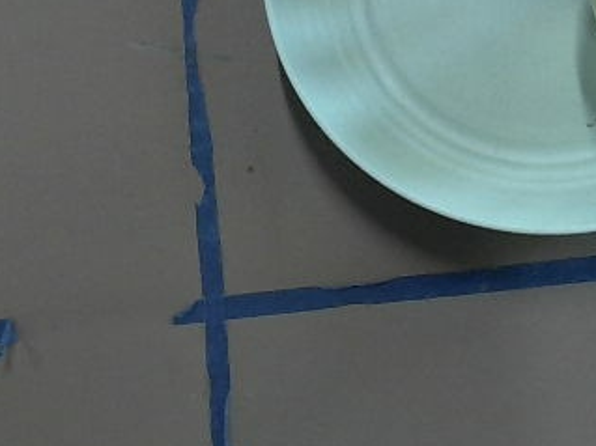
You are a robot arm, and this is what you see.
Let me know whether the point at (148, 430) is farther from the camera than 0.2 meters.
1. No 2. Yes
2.

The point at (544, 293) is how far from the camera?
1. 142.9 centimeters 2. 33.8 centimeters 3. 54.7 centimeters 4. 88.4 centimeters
2.

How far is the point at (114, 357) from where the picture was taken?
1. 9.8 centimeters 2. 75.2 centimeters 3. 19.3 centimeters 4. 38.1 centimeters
4.

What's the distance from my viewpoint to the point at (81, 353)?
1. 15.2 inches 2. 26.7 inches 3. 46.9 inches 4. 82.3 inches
1.

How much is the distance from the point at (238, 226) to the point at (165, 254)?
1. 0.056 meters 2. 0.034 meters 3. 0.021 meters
2.

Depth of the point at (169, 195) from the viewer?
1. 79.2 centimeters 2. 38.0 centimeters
2.

